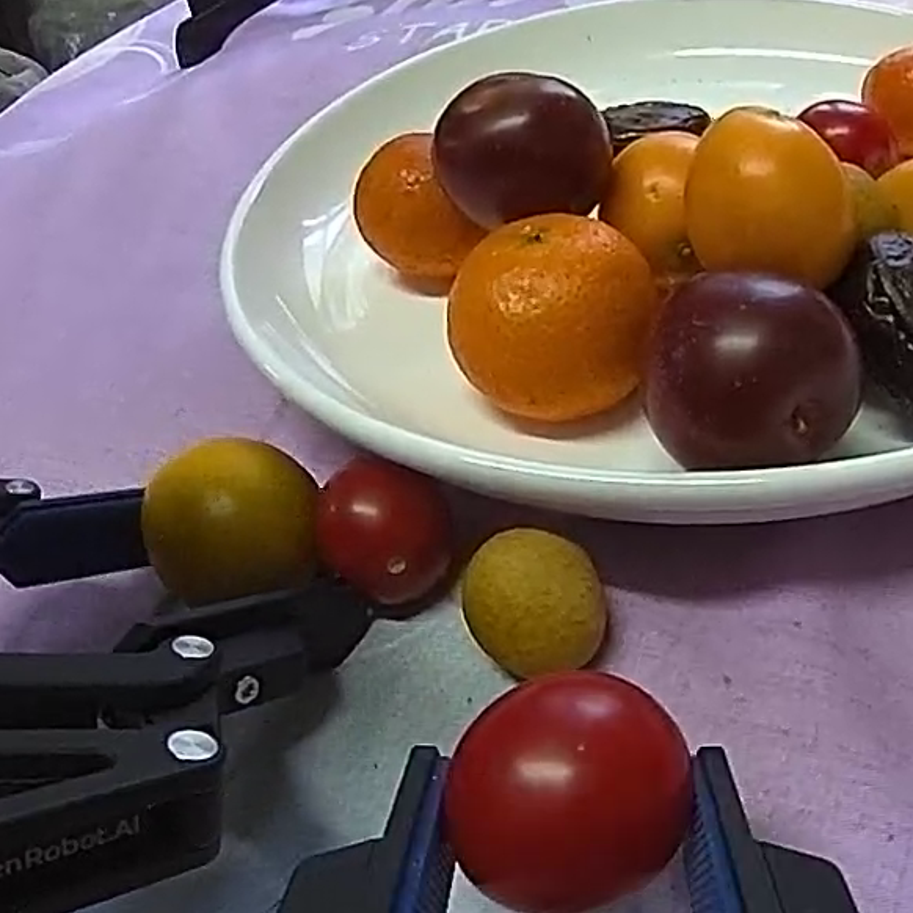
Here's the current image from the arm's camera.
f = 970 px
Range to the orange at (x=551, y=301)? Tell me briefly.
It's 185 mm away.
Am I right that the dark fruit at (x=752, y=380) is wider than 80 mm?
no
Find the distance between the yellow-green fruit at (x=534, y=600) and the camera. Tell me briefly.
It's about 162 mm away.
